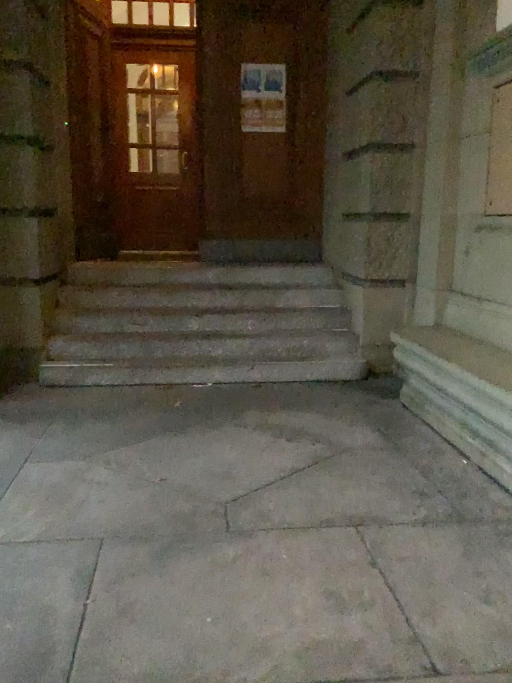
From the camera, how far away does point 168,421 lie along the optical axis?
4.44 metres

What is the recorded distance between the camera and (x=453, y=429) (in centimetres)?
412

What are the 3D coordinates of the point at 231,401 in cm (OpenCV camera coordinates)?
(-16, 39, 492)

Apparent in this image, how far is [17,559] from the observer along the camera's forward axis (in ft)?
8.76

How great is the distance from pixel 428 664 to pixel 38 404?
11.2ft

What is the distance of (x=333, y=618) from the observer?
2260 mm

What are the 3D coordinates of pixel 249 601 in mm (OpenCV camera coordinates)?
(-21, 832, 2362)

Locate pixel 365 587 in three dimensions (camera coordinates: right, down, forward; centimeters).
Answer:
(36, 82, 246)

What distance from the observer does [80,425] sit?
14.3ft

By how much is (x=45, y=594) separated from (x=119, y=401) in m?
2.54

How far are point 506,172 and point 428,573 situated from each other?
8.95ft

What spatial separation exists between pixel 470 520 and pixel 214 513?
105cm

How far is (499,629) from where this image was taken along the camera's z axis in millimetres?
2206

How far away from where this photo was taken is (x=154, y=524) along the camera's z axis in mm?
2977

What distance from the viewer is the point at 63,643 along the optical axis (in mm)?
2135

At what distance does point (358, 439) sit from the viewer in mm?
4106
